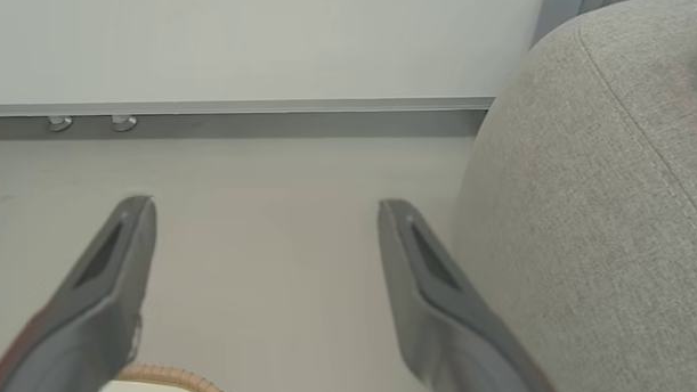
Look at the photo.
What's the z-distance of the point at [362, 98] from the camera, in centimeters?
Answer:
It's roughly 73.4 cm from the lens.
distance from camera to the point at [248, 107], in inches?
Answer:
Maybe 28.8 in.
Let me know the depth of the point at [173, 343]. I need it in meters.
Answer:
0.556 m.
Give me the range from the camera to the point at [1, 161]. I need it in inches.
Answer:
The camera is 28.9 in from the point at [1, 161].
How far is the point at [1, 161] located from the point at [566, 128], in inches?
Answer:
My estimate is 28.9 in.
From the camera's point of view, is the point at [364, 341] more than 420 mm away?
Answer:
yep
